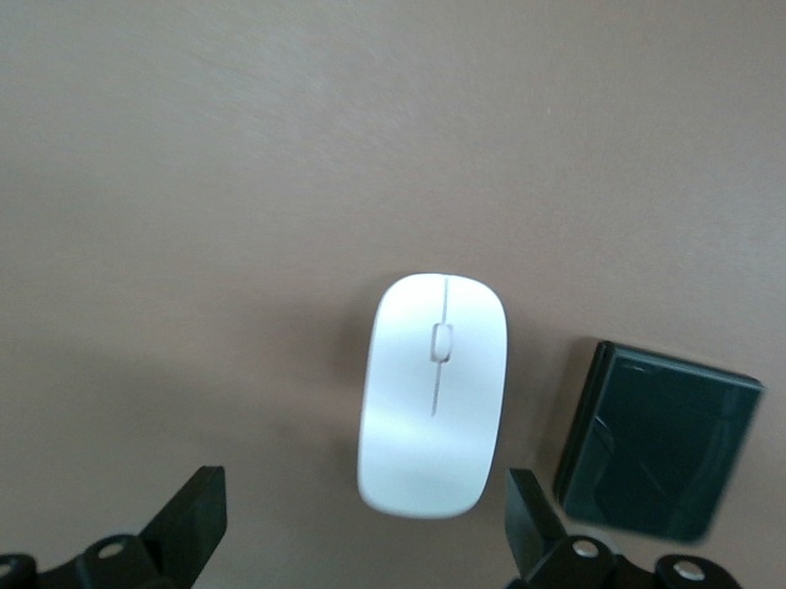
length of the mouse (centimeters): 11
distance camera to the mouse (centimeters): 21
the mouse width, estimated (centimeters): 6
